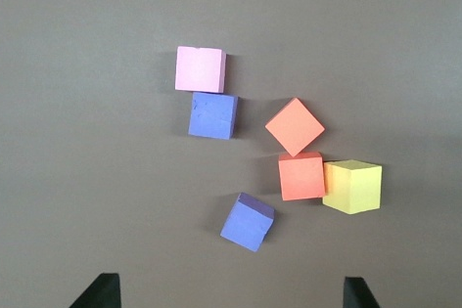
Q1. If a person described the pink block at (200,67) as being to the left of the yellow block at (352,180) here, did they make an error?
A. no
B. yes
A1. A

Q2. In the camera's view, would moving the gripper a little to the right bring it sideways nearer to the yellow block at (352,180)?
A. yes
B. no
A2. A

Q3. Discarding the one that sits higher in the picture, which of the yellow block at (352,180) or the orange block at (294,126) is kept?
A. the yellow block
B. the orange block
A3. A

Q4. Interpolating halfway from the orange block at (294,126) toward the pink block at (200,67), is the new point to the right or left of where you started?
A. right
B. left
A4. B

Q5. Would packing the orange block at (294,126) away shrink the tally of items left of the gripper in the camera's view?
A. no
B. yes
A5. A

